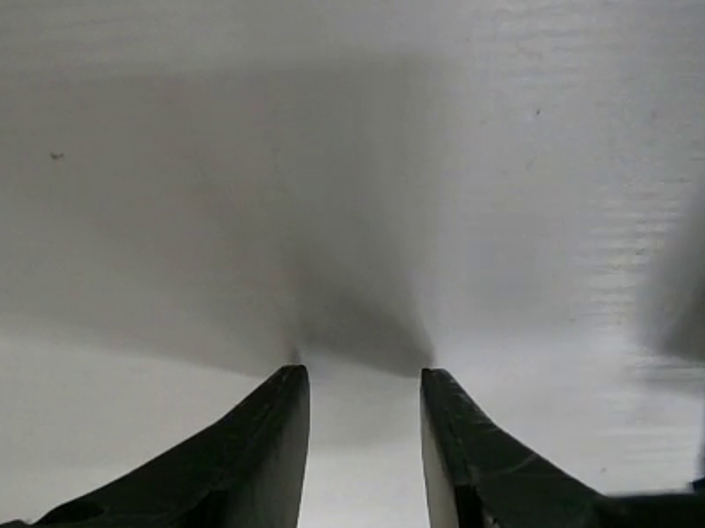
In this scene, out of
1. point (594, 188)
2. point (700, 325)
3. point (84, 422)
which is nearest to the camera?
point (594, 188)

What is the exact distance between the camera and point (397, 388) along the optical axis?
0.157 m

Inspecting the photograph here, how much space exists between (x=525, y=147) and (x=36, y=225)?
0.084 metres

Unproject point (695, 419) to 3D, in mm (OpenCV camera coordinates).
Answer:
(85, 38, 165)

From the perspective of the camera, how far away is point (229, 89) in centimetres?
10.4

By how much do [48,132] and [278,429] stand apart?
60 millimetres

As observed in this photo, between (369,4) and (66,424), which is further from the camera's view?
(66,424)

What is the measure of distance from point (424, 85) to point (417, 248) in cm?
3.3

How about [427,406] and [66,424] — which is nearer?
[427,406]

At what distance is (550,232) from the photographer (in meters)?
0.123

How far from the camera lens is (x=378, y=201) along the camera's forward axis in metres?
0.119

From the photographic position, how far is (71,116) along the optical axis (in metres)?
0.108

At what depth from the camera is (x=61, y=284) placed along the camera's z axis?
0.134m

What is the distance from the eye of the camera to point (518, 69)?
0.331 feet

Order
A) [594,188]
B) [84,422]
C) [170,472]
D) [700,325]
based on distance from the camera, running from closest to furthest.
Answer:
[170,472] → [594,188] → [700,325] → [84,422]

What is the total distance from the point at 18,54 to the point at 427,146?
0.198ft

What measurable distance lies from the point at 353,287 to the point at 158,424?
0.223 feet

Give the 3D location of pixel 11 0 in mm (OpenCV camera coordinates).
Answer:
(-45, -35, 95)

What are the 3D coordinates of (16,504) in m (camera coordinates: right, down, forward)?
(-0.097, 0.070, 0.200)

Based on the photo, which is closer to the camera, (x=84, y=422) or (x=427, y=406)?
(x=427, y=406)

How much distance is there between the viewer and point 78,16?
0.317 feet

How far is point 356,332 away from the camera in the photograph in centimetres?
14.3

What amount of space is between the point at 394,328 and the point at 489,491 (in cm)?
6.6
